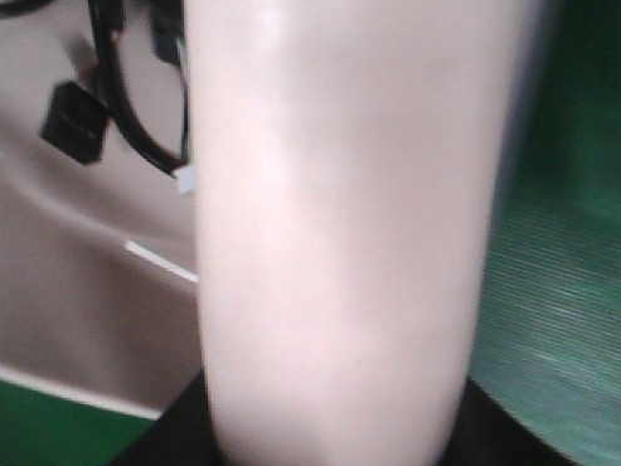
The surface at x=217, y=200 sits 8 cm from the camera.
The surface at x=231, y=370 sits 8 cm from the camera.
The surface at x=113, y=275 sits 24 cm from the camera.
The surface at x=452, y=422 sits 9 cm from the camera.
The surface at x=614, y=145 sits 14 cm from the camera.
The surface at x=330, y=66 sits 7 cm from the camera.
